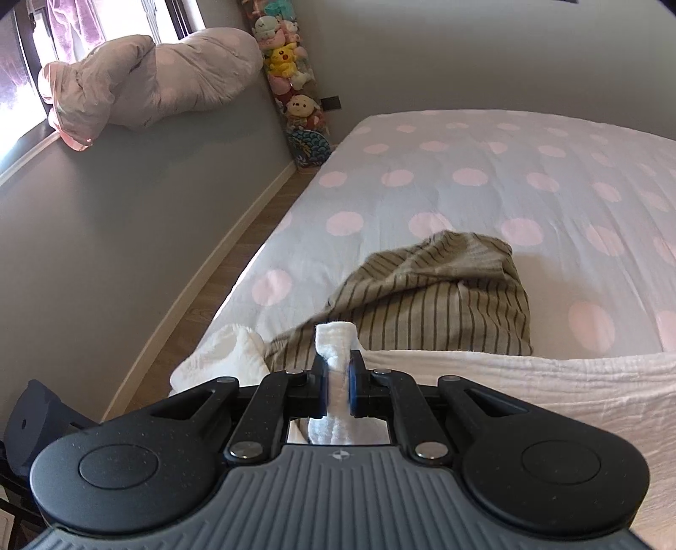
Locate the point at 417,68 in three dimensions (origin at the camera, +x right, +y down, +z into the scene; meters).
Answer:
(0.426, -1.190, 1.421)

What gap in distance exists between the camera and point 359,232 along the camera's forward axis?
0.513 m

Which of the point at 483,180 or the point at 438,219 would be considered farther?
the point at 483,180

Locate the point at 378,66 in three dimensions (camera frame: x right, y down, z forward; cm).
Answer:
(21.3, -123.4, 148.4)

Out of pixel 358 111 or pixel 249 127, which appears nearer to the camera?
pixel 249 127

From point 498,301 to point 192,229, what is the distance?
1297 millimetres

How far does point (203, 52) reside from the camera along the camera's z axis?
1000 millimetres

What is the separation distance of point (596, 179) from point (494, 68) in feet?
4.130

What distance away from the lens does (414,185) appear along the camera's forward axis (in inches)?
22.82

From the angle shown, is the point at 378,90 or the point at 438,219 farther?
the point at 378,90

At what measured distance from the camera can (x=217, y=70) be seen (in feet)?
3.510

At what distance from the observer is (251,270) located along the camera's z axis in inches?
20.50

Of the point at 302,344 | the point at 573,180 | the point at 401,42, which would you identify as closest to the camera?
the point at 302,344

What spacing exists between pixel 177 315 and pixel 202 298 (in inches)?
5.39

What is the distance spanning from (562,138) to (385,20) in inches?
49.81

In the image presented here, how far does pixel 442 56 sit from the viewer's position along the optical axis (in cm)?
132.1

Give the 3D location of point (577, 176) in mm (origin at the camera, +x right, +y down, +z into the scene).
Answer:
(488, -220, 489)

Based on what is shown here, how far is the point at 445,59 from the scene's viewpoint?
1.325 m

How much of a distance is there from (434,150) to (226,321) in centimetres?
58.4

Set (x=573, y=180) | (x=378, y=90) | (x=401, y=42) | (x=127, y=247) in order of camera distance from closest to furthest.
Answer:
(x=573, y=180)
(x=127, y=247)
(x=401, y=42)
(x=378, y=90)

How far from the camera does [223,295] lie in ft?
4.178

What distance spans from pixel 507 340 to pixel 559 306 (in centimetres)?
14.3

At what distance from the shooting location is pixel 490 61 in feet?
4.069
